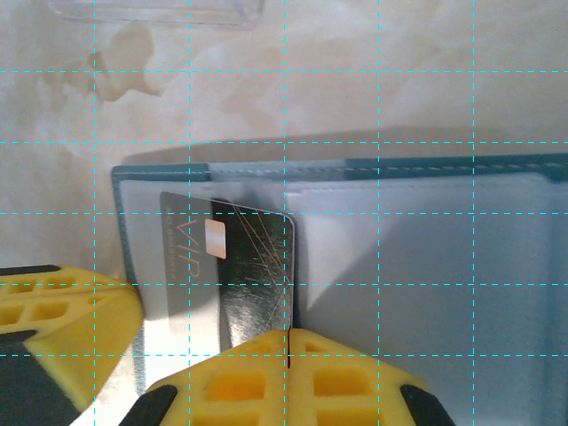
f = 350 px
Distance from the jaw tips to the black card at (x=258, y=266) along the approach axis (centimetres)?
1.1 cm
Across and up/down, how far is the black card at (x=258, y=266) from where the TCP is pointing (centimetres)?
0.8 cm to the left; 1.9 cm up
